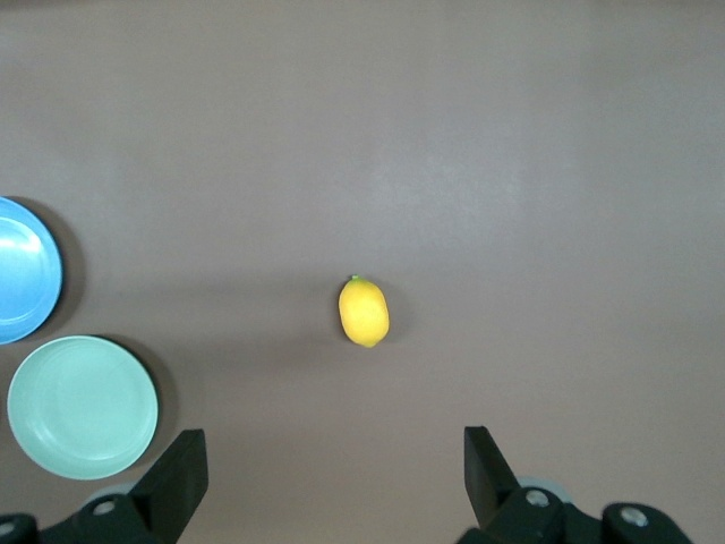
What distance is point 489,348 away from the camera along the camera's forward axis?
59.7 cm

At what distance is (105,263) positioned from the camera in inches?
23.12

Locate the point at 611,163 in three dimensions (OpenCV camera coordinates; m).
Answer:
(0.322, -0.144, 0.571)

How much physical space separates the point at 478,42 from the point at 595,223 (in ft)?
0.921

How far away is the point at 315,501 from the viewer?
62.1 cm

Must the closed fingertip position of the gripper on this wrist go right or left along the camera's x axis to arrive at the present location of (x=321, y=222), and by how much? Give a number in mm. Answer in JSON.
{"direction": "left", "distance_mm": 48}

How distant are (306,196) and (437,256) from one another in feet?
0.627

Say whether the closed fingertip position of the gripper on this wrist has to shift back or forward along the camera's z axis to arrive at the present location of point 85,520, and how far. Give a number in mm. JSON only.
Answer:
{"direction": "back", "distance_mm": 65}

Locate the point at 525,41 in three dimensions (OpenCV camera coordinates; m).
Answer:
(0.204, -0.297, 0.555)

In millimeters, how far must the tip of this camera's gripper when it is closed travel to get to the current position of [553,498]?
82

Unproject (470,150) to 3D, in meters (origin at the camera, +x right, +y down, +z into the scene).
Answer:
(0.137, -0.161, 0.570)

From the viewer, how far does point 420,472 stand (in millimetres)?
616

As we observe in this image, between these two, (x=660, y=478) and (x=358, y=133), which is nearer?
(x=358, y=133)

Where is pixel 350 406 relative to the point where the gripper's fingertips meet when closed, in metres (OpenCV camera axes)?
(-0.010, 0.124, 0.443)

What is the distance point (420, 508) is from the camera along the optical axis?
0.621 m

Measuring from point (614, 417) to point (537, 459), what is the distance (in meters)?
0.122

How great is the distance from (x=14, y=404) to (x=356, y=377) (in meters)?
0.462

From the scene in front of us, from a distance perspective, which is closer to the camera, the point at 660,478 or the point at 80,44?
the point at 80,44

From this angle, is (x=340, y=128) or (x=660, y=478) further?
(x=660, y=478)

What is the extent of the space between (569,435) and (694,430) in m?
0.176

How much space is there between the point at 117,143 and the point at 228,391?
36.2cm

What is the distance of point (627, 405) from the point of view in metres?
0.604

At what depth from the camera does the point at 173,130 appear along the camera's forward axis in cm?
56.9

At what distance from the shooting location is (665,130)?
0.566 meters

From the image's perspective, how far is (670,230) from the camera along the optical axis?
579 mm
